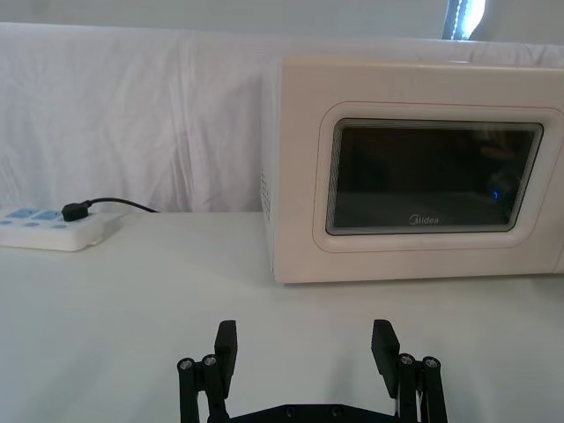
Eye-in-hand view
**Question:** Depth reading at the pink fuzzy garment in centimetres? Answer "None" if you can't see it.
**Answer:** None

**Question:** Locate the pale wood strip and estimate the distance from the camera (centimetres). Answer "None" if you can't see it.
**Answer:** None

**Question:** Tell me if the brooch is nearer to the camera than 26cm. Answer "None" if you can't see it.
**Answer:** None

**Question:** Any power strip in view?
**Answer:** yes

